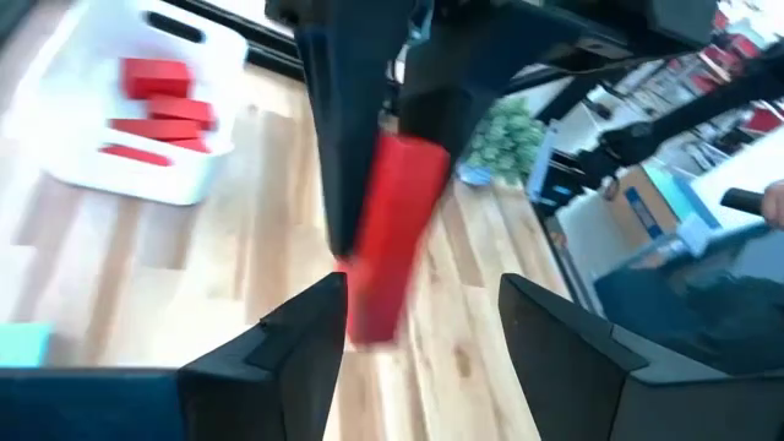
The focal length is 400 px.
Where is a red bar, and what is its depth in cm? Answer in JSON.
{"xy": [156, 129], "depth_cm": 38.6}
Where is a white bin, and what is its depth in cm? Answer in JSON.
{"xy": [58, 121], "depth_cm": 28.3}
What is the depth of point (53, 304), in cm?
28.0
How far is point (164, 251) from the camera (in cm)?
34.2
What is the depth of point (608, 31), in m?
0.114
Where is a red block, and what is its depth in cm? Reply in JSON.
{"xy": [153, 77], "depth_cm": 40.2}
